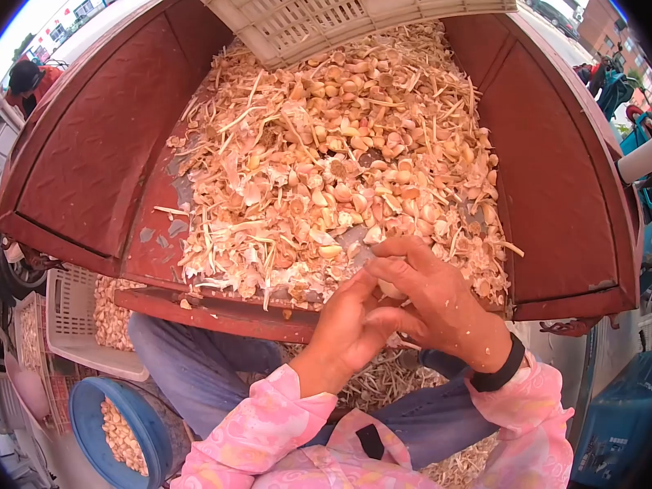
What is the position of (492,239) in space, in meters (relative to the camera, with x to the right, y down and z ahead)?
(0.264, -0.010, 0.333)

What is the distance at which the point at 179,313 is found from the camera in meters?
0.280

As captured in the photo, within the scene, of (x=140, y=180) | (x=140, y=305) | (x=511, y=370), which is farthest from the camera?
(x=140, y=180)

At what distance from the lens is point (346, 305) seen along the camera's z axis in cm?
21.9

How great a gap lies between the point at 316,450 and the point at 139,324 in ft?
1.098

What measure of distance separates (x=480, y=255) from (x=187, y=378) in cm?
49.5

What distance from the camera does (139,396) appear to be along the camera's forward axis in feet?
1.179

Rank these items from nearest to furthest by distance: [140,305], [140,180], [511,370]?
1. [511,370]
2. [140,305]
3. [140,180]

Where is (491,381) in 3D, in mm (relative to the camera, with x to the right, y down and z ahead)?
(166, 134, 180)

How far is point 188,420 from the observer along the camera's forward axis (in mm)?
305

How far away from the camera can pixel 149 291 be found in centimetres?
30.3

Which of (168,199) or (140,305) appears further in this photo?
(168,199)

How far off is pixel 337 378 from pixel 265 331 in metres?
0.126

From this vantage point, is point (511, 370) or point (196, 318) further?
point (196, 318)

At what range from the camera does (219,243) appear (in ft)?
0.967

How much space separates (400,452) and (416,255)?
29.7 cm

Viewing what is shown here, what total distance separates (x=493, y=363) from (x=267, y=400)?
0.214m

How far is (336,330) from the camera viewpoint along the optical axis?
0.685ft

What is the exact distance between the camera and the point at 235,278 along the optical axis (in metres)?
0.290

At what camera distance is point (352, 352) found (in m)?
0.207

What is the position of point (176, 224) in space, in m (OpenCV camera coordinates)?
(-0.219, -0.031, 0.320)

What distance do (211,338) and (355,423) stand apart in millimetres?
303
